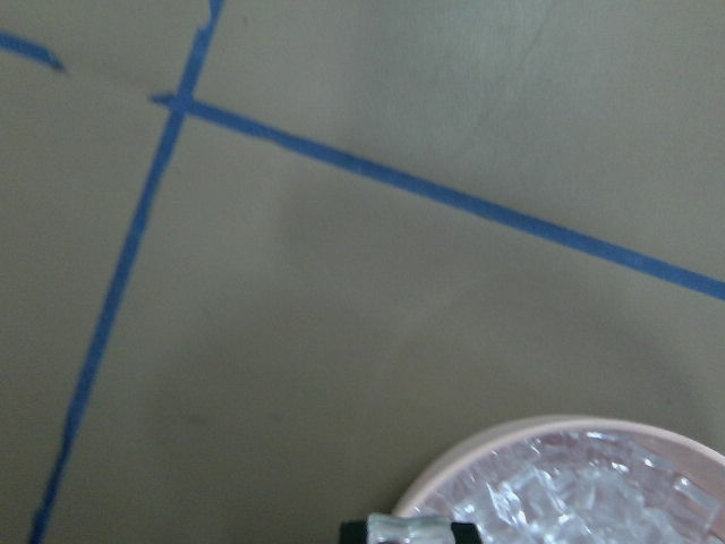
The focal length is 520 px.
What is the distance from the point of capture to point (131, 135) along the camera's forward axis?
31.3 cm

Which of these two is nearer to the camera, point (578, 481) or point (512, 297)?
point (578, 481)

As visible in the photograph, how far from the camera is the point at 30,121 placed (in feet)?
1.031

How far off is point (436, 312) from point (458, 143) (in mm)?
101

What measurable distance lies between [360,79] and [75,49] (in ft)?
0.567

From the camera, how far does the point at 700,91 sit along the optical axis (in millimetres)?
307

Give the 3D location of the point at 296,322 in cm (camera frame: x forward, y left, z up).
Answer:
(31.1, 4.0, -3.1)

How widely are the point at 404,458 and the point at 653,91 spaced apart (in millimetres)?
261

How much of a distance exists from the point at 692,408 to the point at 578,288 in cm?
9.7

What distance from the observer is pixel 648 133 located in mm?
307

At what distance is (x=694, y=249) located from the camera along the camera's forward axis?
12.07 inches

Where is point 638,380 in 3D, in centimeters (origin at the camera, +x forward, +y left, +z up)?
(30.7, -16.1, -6.4)

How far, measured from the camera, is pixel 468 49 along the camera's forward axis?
309 mm

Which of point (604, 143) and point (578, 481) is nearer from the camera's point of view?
point (578, 481)

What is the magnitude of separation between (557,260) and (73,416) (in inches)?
11.94

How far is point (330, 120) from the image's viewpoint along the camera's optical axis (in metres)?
0.311

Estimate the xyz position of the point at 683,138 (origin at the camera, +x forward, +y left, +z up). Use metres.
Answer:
(0.307, -0.188, 0.077)

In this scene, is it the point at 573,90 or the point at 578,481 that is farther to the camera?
the point at 573,90

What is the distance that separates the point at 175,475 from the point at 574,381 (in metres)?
0.243

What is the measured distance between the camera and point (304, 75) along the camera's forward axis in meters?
0.311

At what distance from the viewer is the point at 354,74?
311mm
